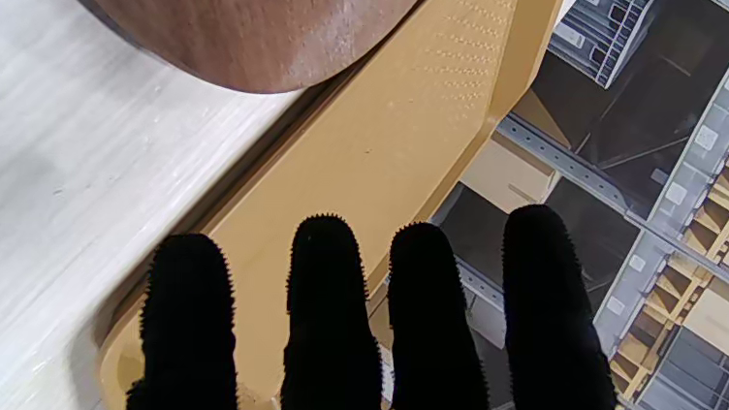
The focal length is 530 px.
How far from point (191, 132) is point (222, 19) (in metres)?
0.045

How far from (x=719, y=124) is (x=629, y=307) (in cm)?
22.4

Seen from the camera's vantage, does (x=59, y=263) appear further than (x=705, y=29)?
No

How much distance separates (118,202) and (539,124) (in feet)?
1.832

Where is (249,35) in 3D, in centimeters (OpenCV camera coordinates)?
(-3.1, -4.6, 14.5)

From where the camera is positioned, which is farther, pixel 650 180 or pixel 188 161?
pixel 650 180

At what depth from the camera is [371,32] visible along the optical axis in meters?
0.200

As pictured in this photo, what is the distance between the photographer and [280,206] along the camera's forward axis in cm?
24.1

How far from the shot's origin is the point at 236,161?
19.5 centimetres

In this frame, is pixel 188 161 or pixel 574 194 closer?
pixel 188 161

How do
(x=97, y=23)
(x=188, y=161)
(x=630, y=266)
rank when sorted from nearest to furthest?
(x=97, y=23), (x=188, y=161), (x=630, y=266)

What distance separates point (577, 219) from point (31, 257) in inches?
22.16

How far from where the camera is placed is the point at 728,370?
21.16 inches

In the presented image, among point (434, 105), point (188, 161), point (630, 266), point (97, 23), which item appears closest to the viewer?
point (97, 23)

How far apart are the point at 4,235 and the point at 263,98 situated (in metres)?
0.091

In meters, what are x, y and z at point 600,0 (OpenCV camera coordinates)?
(0.276, -0.239, 0.638)

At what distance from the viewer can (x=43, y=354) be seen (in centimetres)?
16.1

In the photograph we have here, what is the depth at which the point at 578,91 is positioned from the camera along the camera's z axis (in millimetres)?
628

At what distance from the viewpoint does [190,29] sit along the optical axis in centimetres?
12.7

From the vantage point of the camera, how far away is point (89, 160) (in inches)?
5.55

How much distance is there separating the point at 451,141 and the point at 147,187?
0.304 metres

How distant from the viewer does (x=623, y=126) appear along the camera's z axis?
0.608 meters

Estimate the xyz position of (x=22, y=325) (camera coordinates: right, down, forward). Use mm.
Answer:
(-98, 35, 149)
